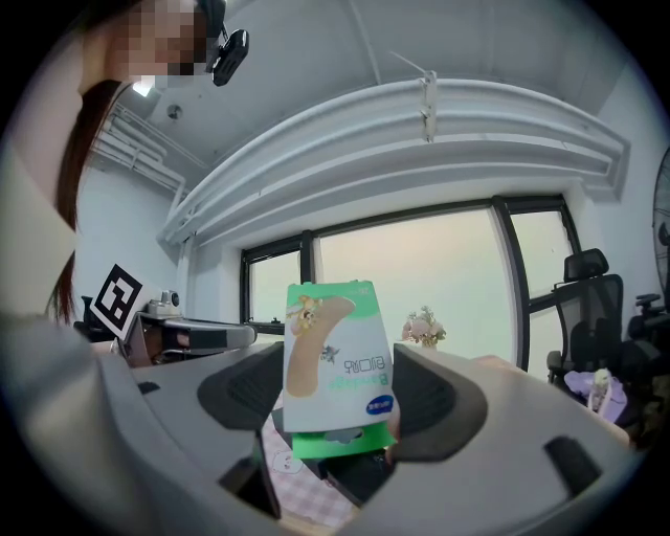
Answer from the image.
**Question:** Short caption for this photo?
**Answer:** Bandage package held by a gripper

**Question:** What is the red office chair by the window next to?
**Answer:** The chair is black, not red; a fan is near it.

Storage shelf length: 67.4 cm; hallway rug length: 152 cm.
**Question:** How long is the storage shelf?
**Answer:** 67.4 cm

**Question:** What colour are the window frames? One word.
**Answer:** Black

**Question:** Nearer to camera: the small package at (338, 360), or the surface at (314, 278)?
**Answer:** The small package at (338, 360)

